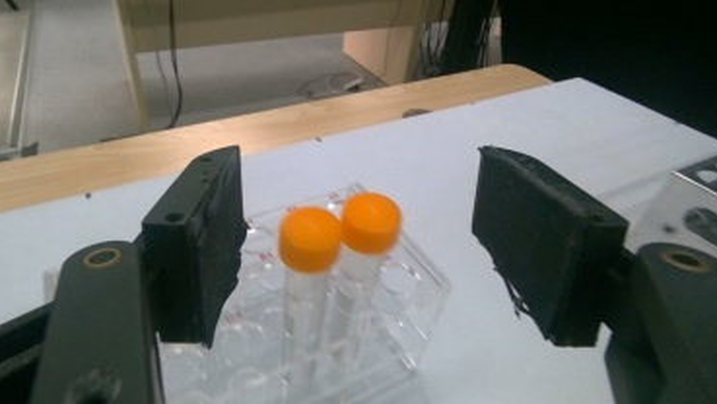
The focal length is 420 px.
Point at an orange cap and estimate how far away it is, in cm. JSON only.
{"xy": [309, 228], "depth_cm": 13.6}
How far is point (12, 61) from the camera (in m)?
2.050
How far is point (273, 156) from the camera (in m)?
0.374
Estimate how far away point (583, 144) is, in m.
0.424
